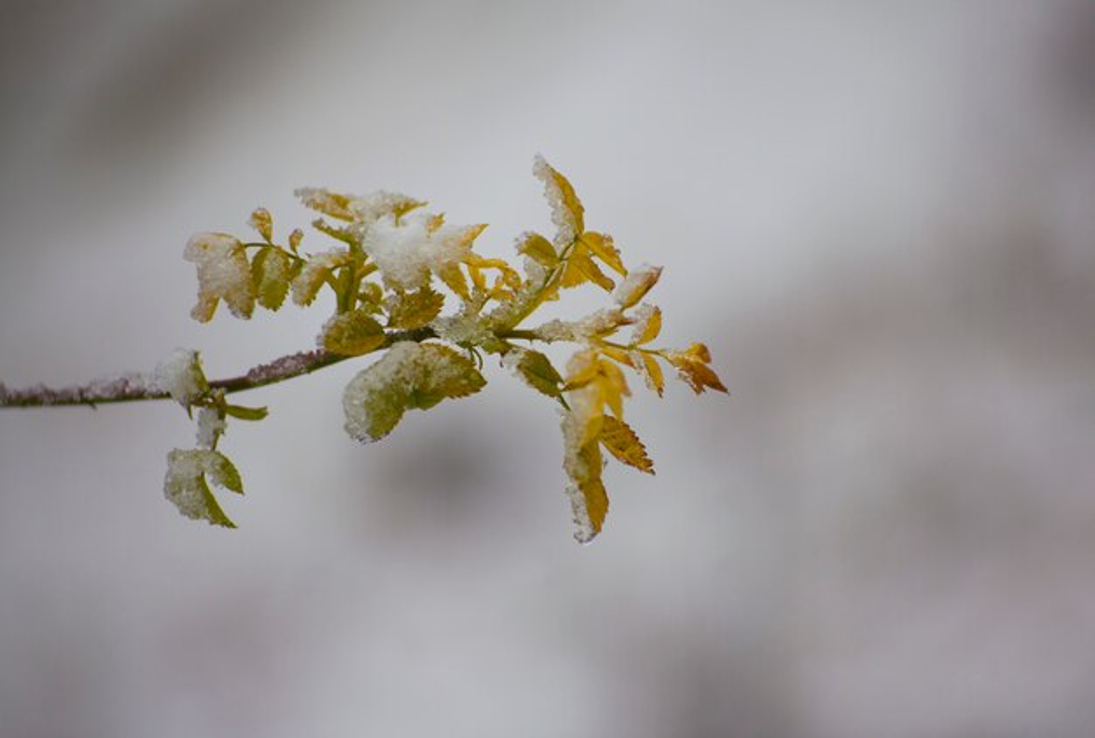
[request] Distance of the yellow leaf at [560, 201] from the lens? Use m.
[reply] Around 0.210 meters
[request] Camera-to-leaf at [406, 387] range? Use m.
[reply] Around 0.200 meters
[request] What's the distance from my viewpoint to the spot at [258, 296]? Use m.
[reply] Around 0.212 meters
[request] Tell me the distance from the viewpoint to the spot at [413, 280]. Use m.
[reply] Around 0.200 meters
